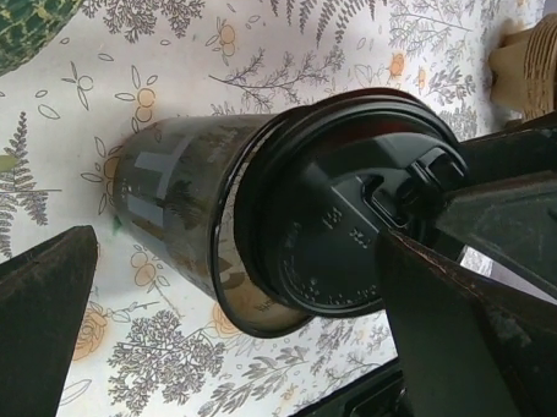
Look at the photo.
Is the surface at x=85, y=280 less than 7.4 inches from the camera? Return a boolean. true
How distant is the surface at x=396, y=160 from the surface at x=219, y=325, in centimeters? 18.5
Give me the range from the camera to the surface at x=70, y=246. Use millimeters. 124
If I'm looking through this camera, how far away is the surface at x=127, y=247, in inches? 9.3
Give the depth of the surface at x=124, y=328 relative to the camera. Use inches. 9.7
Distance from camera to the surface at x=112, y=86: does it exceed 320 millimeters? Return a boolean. false
